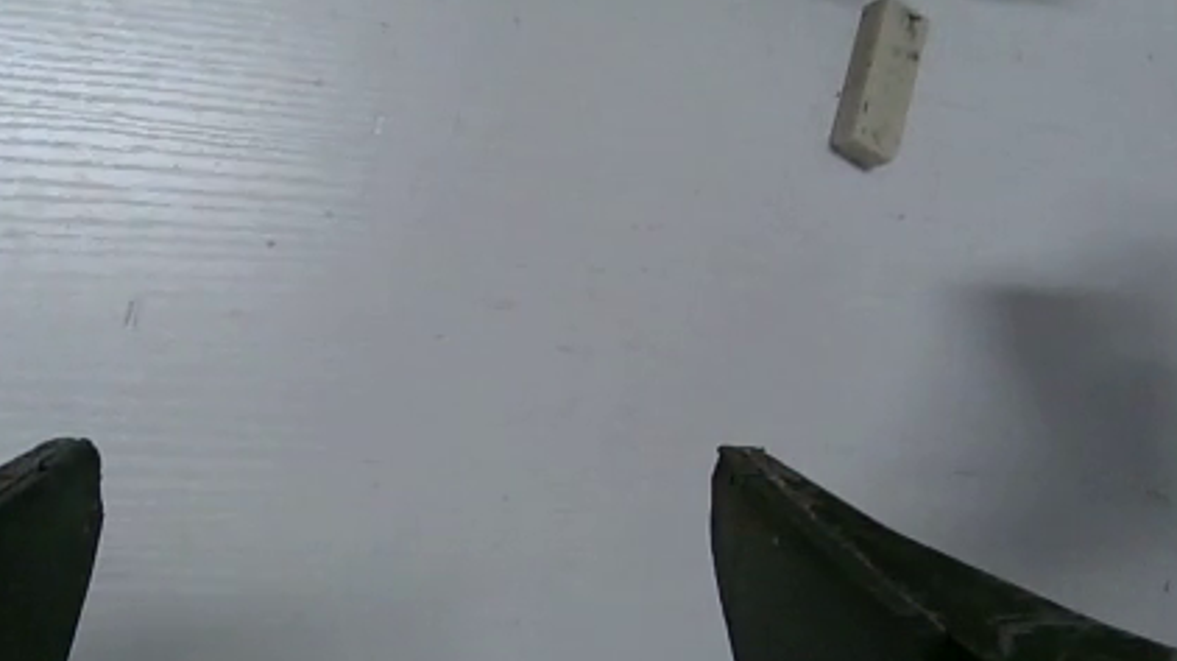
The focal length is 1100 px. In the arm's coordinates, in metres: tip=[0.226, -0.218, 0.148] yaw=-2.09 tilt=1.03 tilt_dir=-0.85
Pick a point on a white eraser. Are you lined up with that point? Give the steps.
White eraser: at (891, 34)
Spot straight below the gripper: (156, 441)
Gap right in the image: about 0.238 m
Gap up in the image: about 0.135 m
Image right, in the arm's axes = (cos(yaw), sin(yaw)) = (cos(-2.09), sin(-2.09)) = (-0.496, -0.868)
Image up, in the arm's axes = (-sin(yaw), cos(yaw)) = (0.868, -0.496)
Move = gap right * image right + gap up * image up = 0.238 * (-0.496, -0.868) + 0.135 * (0.868, -0.496) = (-0.001, -0.274) m
Goal = tip + move = (0.226, -0.218) + (-0.001, -0.274) = (0.225, -0.492) m
Length of the move = sqrt((-0.001)^2 + (-0.274)^2) = 0.274 m
Lined up (within 0.02 m)? 0.274 >= 0.02, so no
